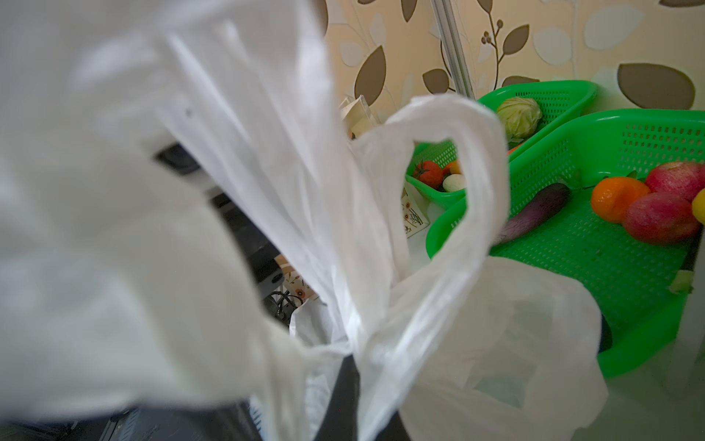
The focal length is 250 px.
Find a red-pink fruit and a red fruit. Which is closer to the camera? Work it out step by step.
Red-pink fruit: at (652, 221), depth ≈ 29.5 cm
Red fruit: at (429, 173), depth ≈ 59.3 cm
Depths: 29.5 < 59.3
Closer to the camera: red-pink fruit
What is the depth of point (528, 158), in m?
0.418
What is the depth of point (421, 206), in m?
0.595
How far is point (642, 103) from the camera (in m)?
0.432
